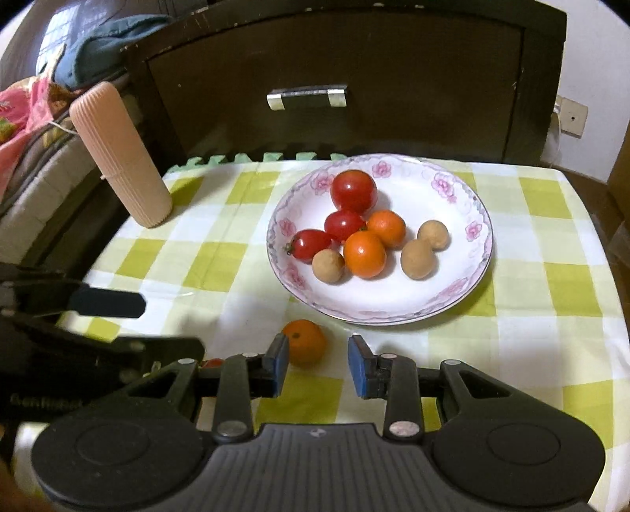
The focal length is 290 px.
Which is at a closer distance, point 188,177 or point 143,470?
point 143,470

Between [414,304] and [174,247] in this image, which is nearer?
[414,304]

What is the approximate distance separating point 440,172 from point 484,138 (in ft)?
0.295

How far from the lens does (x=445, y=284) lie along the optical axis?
8.01 inches

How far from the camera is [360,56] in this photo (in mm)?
237

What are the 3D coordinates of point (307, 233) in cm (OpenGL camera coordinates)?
(-0.8, 3.2, -23.1)

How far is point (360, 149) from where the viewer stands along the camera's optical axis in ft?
1.086

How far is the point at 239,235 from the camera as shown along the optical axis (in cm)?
29.2

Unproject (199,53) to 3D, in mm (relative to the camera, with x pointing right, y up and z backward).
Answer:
(-143, 269, -262)

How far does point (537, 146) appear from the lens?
0.783 ft

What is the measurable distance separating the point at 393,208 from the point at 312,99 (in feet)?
0.484

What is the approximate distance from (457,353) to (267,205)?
9.30 inches

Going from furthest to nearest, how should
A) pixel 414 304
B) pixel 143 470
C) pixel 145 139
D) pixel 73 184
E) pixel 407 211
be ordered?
pixel 145 139
pixel 73 184
pixel 407 211
pixel 414 304
pixel 143 470

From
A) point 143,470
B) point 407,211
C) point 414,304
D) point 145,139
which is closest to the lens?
point 143,470

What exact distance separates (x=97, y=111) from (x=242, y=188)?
19.8 centimetres

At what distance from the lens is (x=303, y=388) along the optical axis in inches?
7.69

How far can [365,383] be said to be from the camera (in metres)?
0.097

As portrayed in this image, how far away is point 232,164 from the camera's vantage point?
37.0 centimetres

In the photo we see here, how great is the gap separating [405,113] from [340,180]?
0.412 feet

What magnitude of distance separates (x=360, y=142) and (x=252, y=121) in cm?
14.1

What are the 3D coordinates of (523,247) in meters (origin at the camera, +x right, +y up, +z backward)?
(0.188, 0.024, -0.219)

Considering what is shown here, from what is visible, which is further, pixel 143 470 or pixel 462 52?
pixel 462 52

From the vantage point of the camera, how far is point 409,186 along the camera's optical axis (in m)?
0.269
